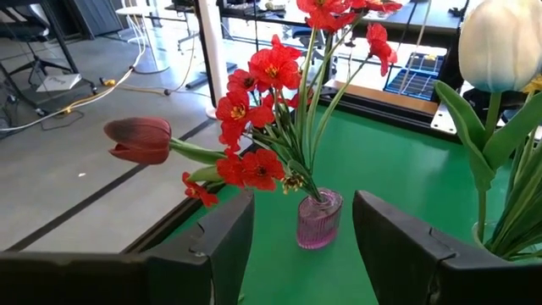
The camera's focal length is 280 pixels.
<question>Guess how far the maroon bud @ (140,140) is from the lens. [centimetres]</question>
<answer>20.5 centimetres.</answer>
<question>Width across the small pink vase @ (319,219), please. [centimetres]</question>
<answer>5.7 centimetres.</answer>
